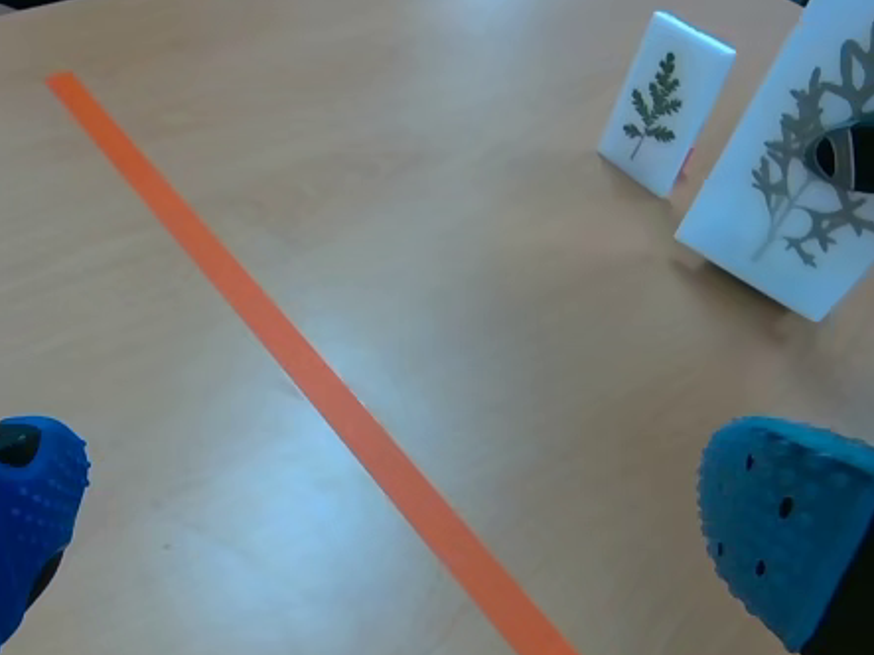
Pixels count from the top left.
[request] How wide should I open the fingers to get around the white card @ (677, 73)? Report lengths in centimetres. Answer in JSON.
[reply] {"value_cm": 5.3}
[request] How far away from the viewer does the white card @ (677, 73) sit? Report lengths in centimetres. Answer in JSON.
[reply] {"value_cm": 43.8}
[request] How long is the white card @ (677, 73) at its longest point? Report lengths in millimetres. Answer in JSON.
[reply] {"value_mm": 87}
